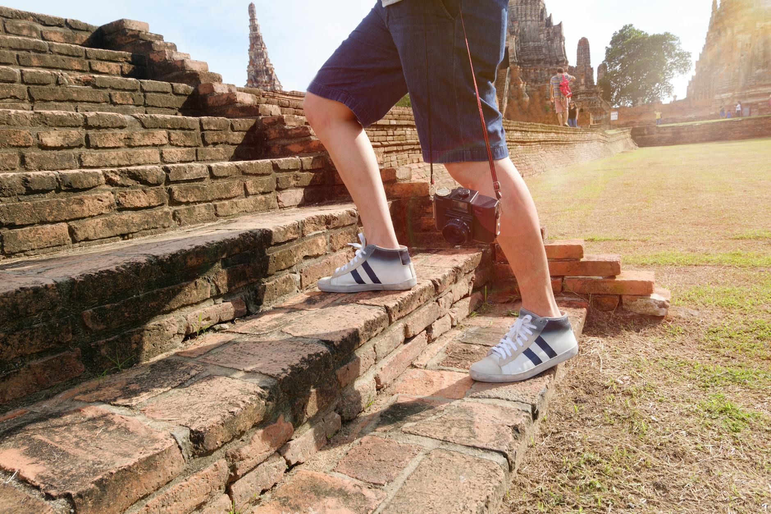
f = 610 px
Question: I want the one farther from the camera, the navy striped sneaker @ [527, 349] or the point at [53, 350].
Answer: navy striped sneaker @ [527, 349]

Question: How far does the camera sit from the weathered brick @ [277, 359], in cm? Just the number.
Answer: 117.2

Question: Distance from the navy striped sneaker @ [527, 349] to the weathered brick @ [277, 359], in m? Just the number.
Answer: 0.552

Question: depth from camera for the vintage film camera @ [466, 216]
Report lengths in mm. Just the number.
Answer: 1300

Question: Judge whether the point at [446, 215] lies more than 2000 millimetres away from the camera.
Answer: nope

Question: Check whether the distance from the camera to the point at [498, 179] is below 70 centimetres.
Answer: nope

